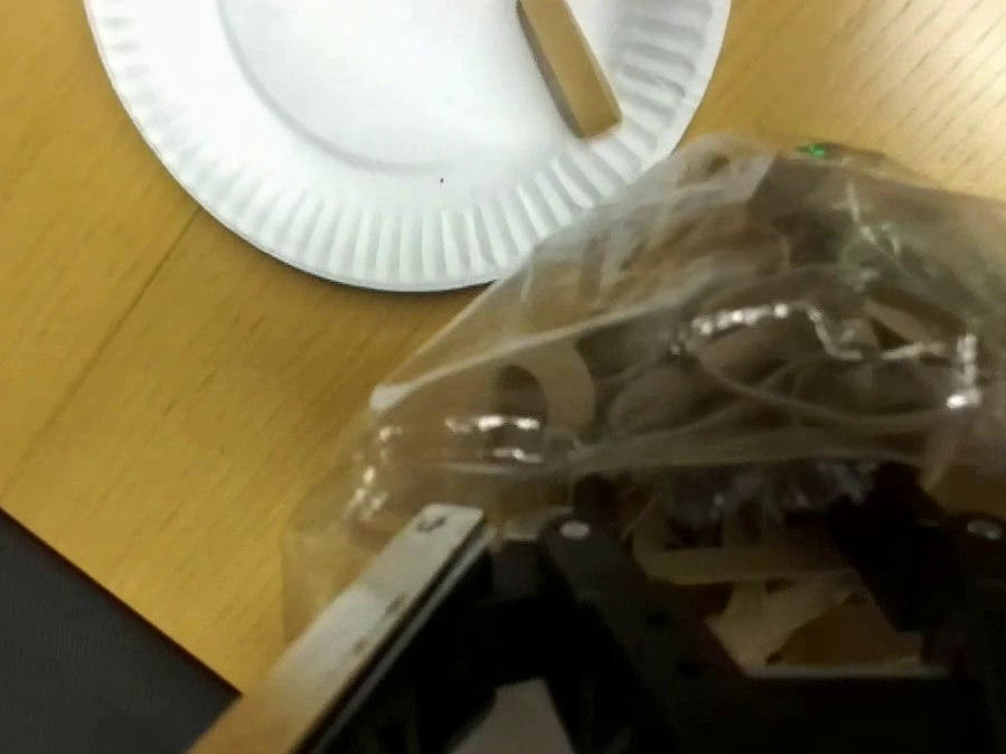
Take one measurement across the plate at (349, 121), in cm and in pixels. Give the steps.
True size ≈ 19.1 cm
Opposite edges: (150, 145), (674, 145)
Apparent size = 674 - 150 = 524 px
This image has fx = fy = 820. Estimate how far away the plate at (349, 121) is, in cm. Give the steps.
Distance from the camera = focal length × true size / apparent size = 820 × 19.1 / 524 = 29.9 cm
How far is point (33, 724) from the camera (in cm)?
36.1
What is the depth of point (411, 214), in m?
0.307
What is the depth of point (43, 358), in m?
0.350
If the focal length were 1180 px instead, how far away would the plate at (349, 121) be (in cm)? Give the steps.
Distance from the camera = focal length × true size / apparent size = 1180 × 19.1 / 524 = 43.0 cm
